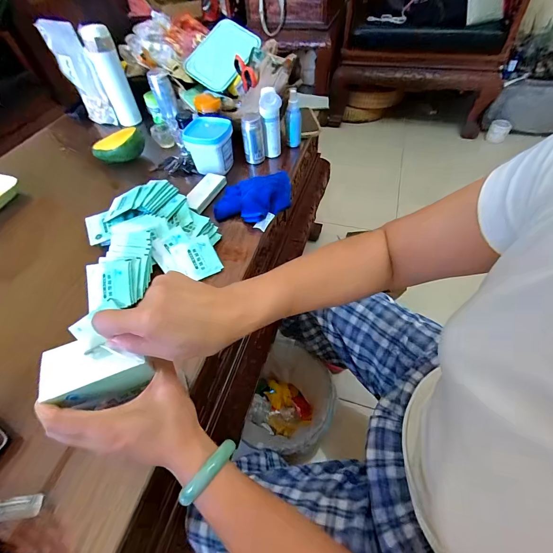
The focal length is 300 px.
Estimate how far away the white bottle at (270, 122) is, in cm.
69.1
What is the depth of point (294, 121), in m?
0.714
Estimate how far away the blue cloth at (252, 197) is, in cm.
63.6
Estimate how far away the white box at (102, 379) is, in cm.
28.9
